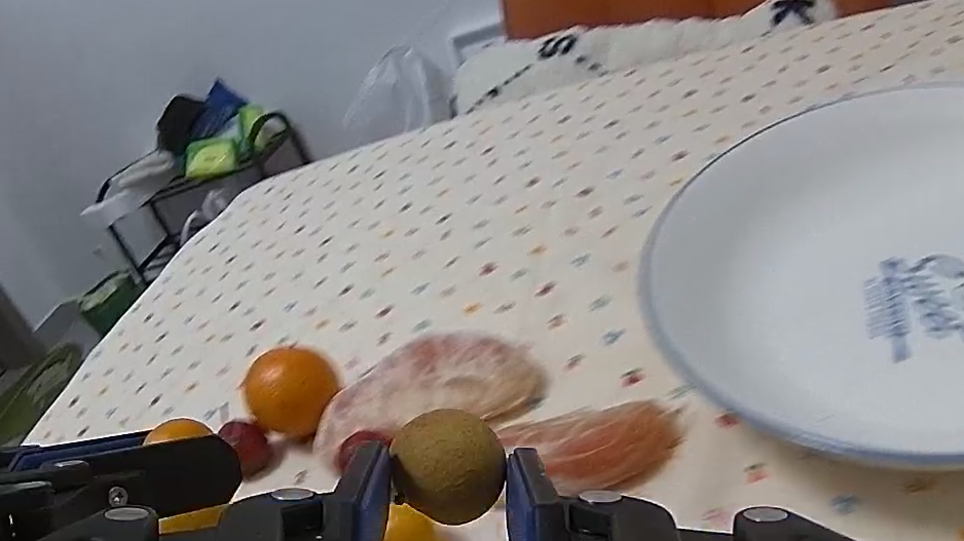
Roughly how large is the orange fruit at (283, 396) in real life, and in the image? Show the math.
True size ≈ 3.7 cm
Endpoints: (266, 427), (310, 350)
Size in pixels = √((310 - 266)² + (427 - 350)²) = 89 px
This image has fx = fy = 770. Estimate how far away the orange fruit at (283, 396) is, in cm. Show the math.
Distance from the camera = focal length × true size / size in pixels = 770 × 3.7 / 89 = 32.0 cm
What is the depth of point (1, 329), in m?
2.539
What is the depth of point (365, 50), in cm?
188.3
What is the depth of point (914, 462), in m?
0.150
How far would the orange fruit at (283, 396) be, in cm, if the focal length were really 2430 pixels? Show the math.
Distance from the camera = focal length × true size / size in pixels = 2430 × 3.7 / 89 = 101.0 cm
